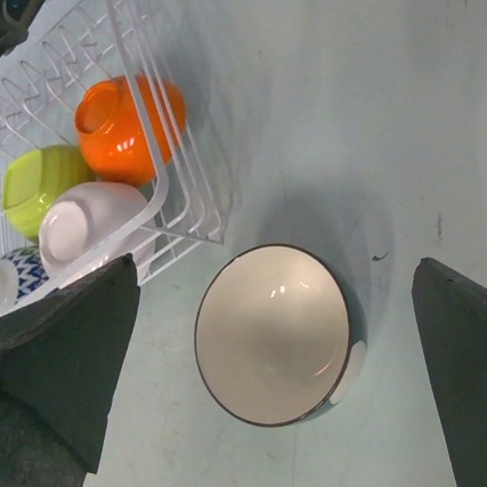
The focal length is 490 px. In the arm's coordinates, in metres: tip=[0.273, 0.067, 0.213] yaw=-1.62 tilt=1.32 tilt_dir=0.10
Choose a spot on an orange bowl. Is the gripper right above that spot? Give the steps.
Orange bowl: pixel (115, 151)
Spot straight below the gripper: (440, 344)
Gap right in the image ≈ -0.244 m
Gap up in the image ≈ 0.174 m
Image right, in the arm's axes = (cos(yaw), sin(yaw)) = (cos(-1.62), sin(-1.62)) = (-0.049, -0.999)
Image up, in the arm's axes = (-sin(yaw), cos(yaw)) = (0.999, -0.049)
Move = gap right × image right + gap up × image up = -0.244 × (-0.049, -0.999) + 0.174 × (0.999, -0.049) = (0.186, 0.235) m
Goal = tip + move = (0.273, 0.067) + (0.186, 0.235) = (0.459, 0.302) m
Length of the move = √(0.186² + 0.235²) = 0.300 m
Lined up (within 0.02 m)? 0.300 ≥ 0.02, so no
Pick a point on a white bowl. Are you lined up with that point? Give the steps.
White bowl: pixel (276, 341)
Spot straight below the gripper: (440, 344)
Gap right in the image ≈ -0.115 m
Gap up in the image ≈ 0.008 m
Image right, in the arm's axes = (cos(yaw), sin(yaw)) = (cos(-1.62), sin(-1.62)) = (-0.049, -0.999)
Image up, in the arm's axes = (-sin(yaw), cos(yaw)) = (0.999, -0.049)
Move = gap right × image right + gap up × image up = -0.115 × (-0.049, -0.999) + 0.008 × (0.999, -0.049) = (0.014, 0.114) m
Goal = tip + move = (0.273, 0.067) + (0.014, 0.114) = (0.287, 0.181) m
Length of the move = √(0.014² + 0.114²) = 0.115 m
Lined up (within 0.02 m)? 0.115 ≥ 0.02, so no
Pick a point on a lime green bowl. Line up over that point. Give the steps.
Lime green bowl: pixel (51, 168)
Spot straight below the gripper: (440, 344)
Gap right in the image ≈ -0.330 m
Gap up in the image ≈ 0.179 m
Image right, in the arm's axes = (cos(yaw), sin(yaw)) = (cos(-1.62), sin(-1.62)) = (-0.049, -0.999)
Image up, in the arm's axes = (-sin(yaw), cos(yaw)) = (0.999, -0.049)
Move = gap right × image right + gap up × image up = -0.330 × (-0.049, -0.999) + 0.179 × (0.999, -0.049) = (0.195, 0.321) m
Goal = tip + move = (0.273, 0.067) + (0.195, 0.321) = (0.468, 0.388) m
Length of the move = √(0.195² + 0.321²) = 0.376 m
Lined up already (within 0.02 m)? 0.376 ≥ 0.02, so no
